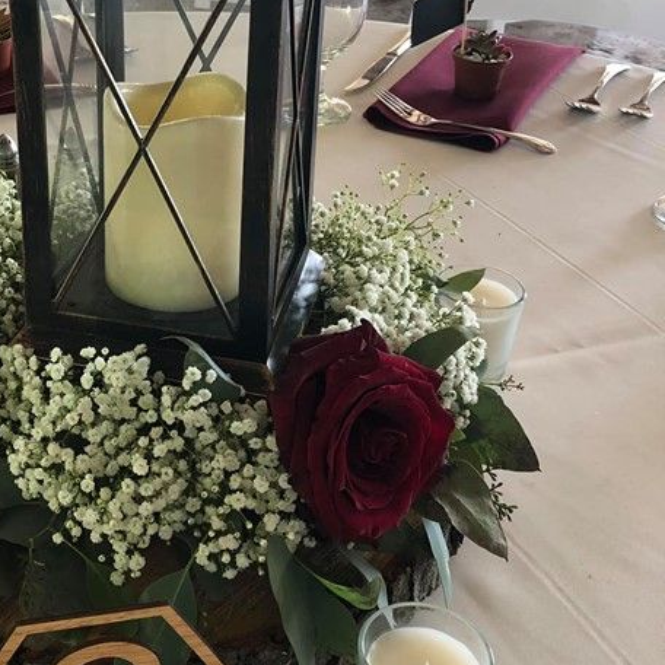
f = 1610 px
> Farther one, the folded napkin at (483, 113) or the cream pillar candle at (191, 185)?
the folded napkin
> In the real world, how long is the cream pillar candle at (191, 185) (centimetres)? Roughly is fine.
11 centimetres
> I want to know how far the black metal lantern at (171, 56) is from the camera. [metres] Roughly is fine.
0.71 metres
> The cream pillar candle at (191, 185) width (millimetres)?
62 millimetres
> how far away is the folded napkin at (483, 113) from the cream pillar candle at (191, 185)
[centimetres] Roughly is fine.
59 centimetres
